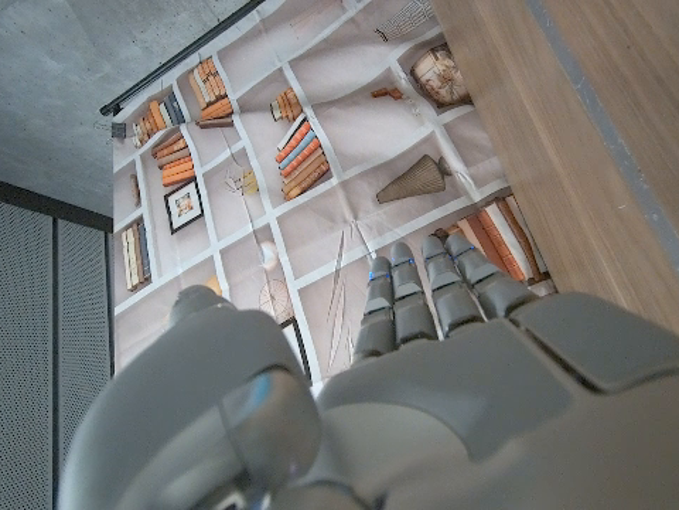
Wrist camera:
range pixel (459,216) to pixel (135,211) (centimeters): 76.4
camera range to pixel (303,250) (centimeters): 60.3
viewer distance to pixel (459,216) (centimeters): 50.7
